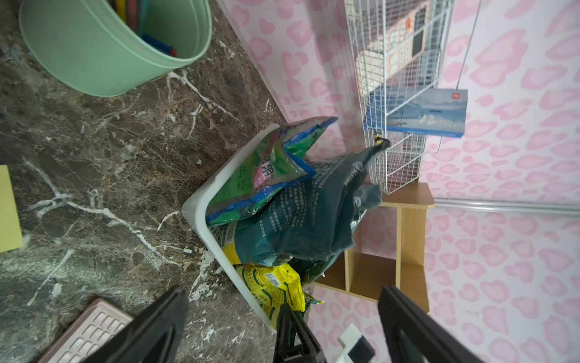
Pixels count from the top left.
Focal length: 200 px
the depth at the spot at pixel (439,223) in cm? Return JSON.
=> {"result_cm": 86.9}
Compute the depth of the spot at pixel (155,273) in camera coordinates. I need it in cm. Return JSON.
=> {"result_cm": 31.0}
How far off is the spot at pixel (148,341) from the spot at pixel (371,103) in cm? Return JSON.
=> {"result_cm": 44.6}
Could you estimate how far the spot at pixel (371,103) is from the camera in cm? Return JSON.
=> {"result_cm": 40.3}
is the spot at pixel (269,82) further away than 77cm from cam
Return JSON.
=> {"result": false}
